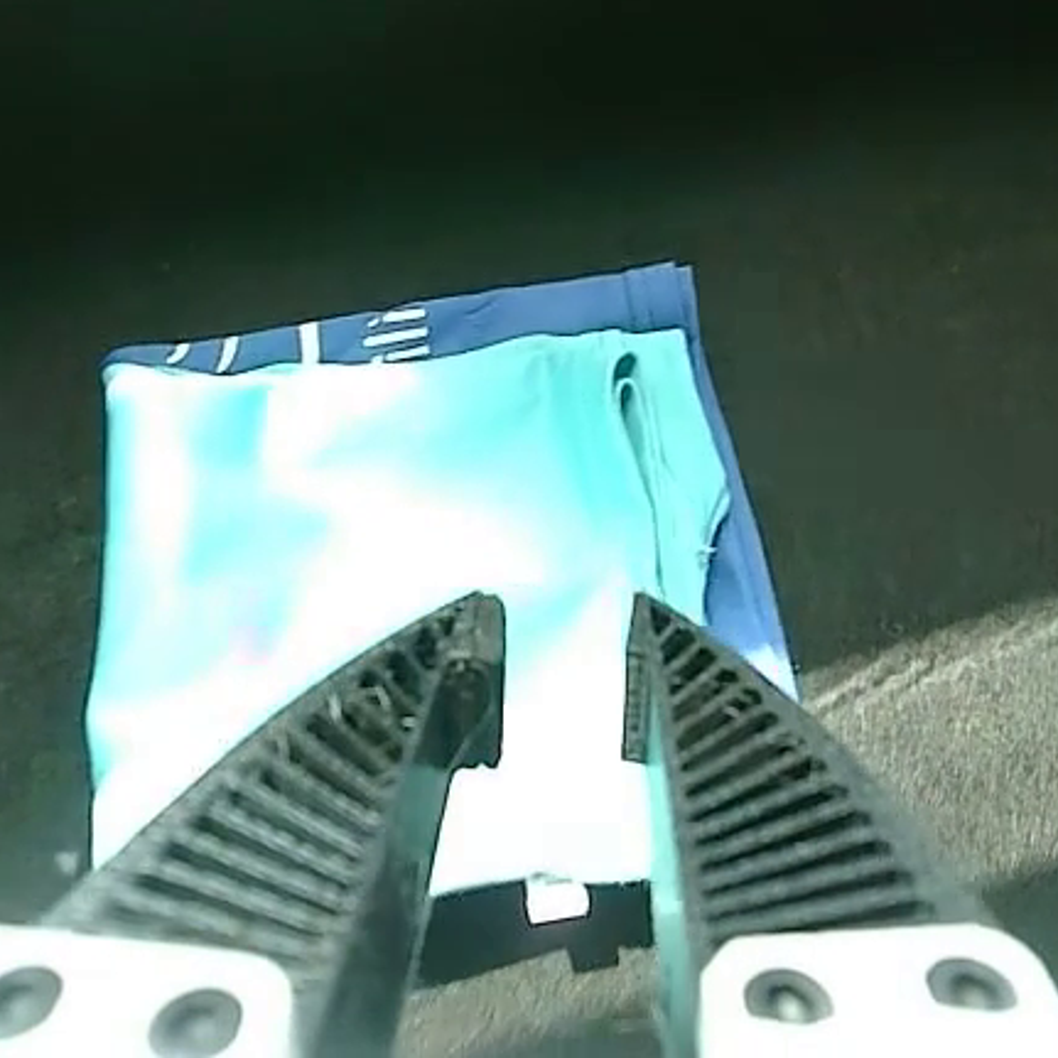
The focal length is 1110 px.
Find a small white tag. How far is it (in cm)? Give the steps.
Position in the image: (546, 897)
Endpoints: (526, 900), (587, 900)
Size in the image = 587 - 526 = 61 px
True size ~ 1.7 cm
Depth = focal length * true size / size in the image = 1110 * 1.7 / 61 = 30.9 cm
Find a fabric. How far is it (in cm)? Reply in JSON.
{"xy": [300, 506], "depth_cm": 30.6}
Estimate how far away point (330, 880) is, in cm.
9.0
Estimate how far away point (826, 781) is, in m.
0.099
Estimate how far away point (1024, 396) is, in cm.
39.6
